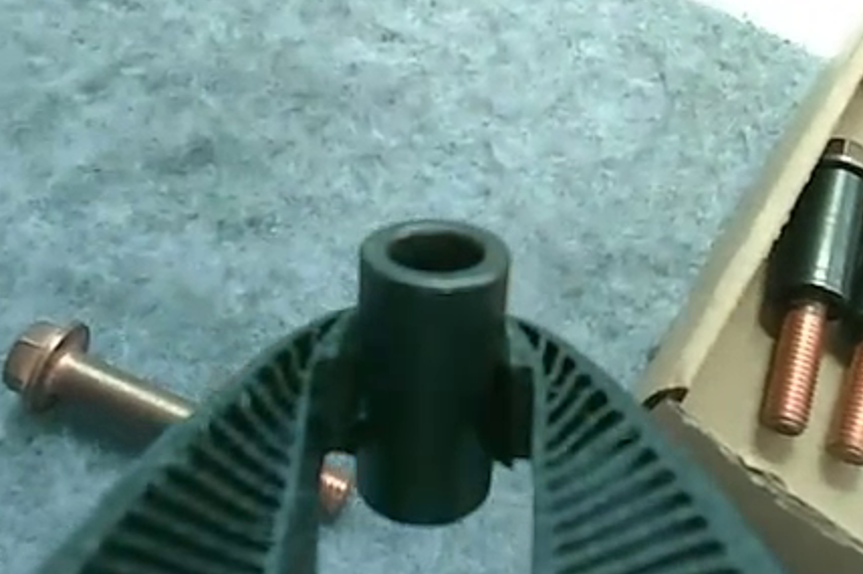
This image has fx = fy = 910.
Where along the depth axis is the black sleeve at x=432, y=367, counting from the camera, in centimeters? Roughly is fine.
~10 centimeters
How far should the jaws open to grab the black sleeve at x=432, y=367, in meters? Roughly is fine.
~0.02 meters
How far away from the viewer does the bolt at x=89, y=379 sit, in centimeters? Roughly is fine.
~19 centimeters
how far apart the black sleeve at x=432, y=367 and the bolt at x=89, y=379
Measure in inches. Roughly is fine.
~4 inches
